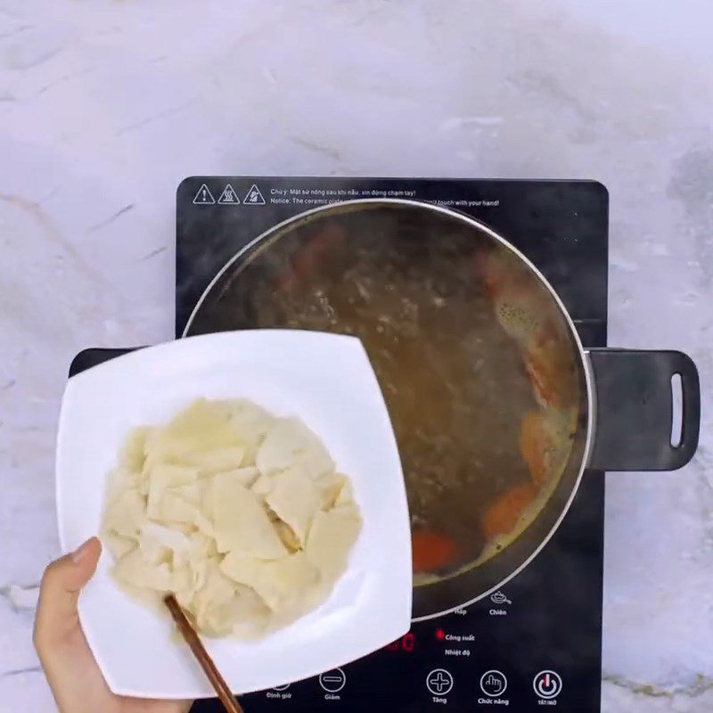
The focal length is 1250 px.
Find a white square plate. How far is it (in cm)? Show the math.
Pixel: (283, 391)
Edge pixels: (219, 335), (265, 688)
Apparent size = sqrt((265 - 219)^2 + (688 - 335)^2) = 356 px
Actual size ≈ 19.4 cm
Distance from the camera = focal length * actual size / apparent size = 1250 * 19.4 / 356 = 68.1 cm
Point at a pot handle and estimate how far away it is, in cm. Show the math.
Pixel: (643, 409)
Edge pixels: (641, 350), (644, 470)
Apparent size = sqrt((644 - 641)^2 + (470 - 350)^2) = 120 px
Actual size ≈ 6.9 cm
Distance from the camera = focal length * actual size / apparent size = 1250 * 6.9 / 120 = 71.9 cm
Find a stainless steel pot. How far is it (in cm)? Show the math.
Pixel: (470, 307)
Edge pixels: (274, 228), (676, 467)
Apparent size = sqrt((676 - 274)^2 + (467 - 228)^2) = 468 px
Actual size ≈ 27.3 cm
Distance from the camera = focal length * actual size / apparent size = 1250 * 27.3 / 468 = 72.9 cm
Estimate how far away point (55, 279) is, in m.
0.788
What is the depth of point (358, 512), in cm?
68.1
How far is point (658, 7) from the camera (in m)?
0.772
